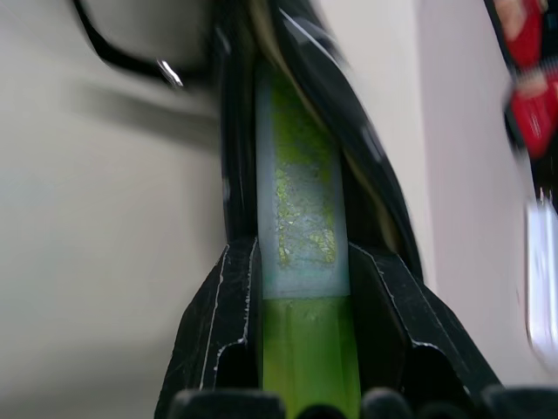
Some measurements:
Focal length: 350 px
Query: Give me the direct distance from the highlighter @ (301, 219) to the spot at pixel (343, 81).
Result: Around 38 mm
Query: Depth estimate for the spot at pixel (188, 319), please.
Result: Around 64 mm
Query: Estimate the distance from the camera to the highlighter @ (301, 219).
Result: Around 94 mm
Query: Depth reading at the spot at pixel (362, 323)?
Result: Around 83 mm
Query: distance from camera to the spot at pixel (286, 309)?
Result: Around 88 mm
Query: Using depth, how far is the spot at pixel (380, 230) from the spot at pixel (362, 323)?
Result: Around 25 mm
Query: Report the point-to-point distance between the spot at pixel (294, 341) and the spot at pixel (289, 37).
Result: Around 77 mm
